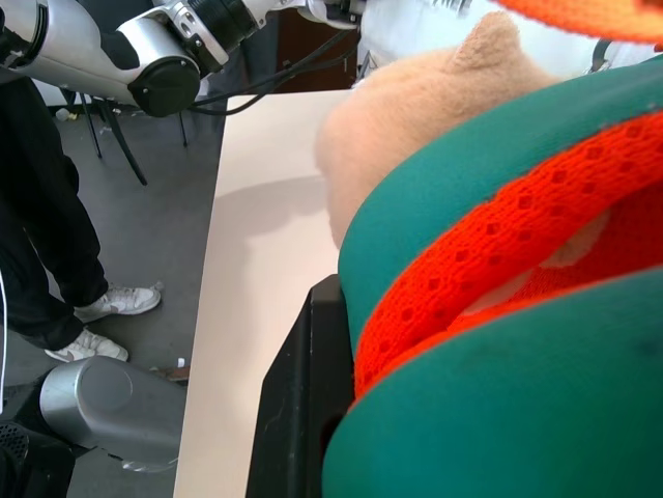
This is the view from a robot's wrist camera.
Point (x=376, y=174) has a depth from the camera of 10.0 cm.
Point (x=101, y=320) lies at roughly 131.1 cm from the camera.
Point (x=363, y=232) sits 7.4 cm from the camera.
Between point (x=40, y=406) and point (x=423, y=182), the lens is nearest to point (x=423, y=182).
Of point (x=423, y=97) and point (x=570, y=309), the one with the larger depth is point (x=423, y=97).
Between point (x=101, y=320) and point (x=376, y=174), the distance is 144.0 cm.
